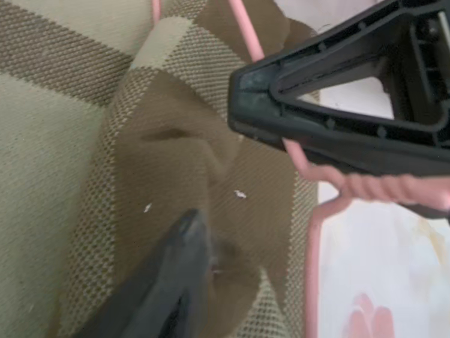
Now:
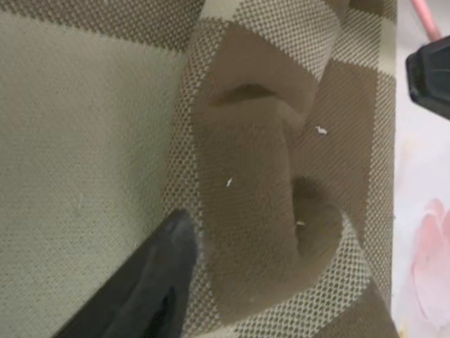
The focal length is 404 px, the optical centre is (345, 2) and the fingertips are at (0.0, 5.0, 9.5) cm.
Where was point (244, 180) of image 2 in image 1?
[163, 206]
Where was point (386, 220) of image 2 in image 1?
[309, 295]
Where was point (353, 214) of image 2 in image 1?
[272, 276]
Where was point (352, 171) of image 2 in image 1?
[271, 237]
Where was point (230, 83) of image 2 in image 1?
[155, 124]
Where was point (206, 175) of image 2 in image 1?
[124, 204]
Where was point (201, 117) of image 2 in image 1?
[124, 148]
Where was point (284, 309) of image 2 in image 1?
out of view
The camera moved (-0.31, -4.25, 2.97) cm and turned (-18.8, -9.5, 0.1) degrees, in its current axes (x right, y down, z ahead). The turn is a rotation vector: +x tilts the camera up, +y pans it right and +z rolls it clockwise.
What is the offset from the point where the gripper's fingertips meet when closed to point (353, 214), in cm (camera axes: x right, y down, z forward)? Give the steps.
In image 1: (272, 276)
Lens distortion: small
Without the rotation = (272, 276) rotated by (18.8, 9.5, -0.1) degrees = (346, 110)
Shift in y = 110 - 214 = -104 px
Pixels from centre = 110 - 2 = 108 px
Depth = (focal length * move down - pixels from centre * move ahead) / shift = (404 * (-4.25) - 108 * 2.97) / (-104) = (-1717 - 320.76) / (-104) = -2037.76 / (-104) = 19.6 cm
Right of the camera: about 0.4 cm
Down from the camera: about 9.6 cm
From the fingertips = (right, down, depth) - fingertips = (0.4, 9.6, 19.6) - (0.0, 5.0, 9.5) = (0.4, 4.6, 10.1) cm
Between the fingers? no
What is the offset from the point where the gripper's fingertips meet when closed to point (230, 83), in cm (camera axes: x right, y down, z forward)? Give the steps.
In image 1: (155, 124)
Lens distortion: small
Without the rotation = (155, 124) rotated by (18.8, 9.5, -0.1) degrees = (238, -15)
Shift in y = -15 - 83 = -98 px
Pixels from centre = -15 - 2 = -17 px
Depth = (focal length * move down - pixels from centre * move ahead) / shift = (404 * (-4.25) - (-17) * 2.97) / (-98) = (-1717 - (-50.49)) / (-98) = -1666.51 / (-98) = 17.0 cm
Right of the camera: about -4.8 cm
Down from the camera: about 3.2 cm
From the fingertips = (right, down, depth) - fingertips = (-4.8, 3.2, 17.0) - (0.0, 5.0, 9.5) = (-4.8, -1.8, 7.5) cm
Between the fingers? no
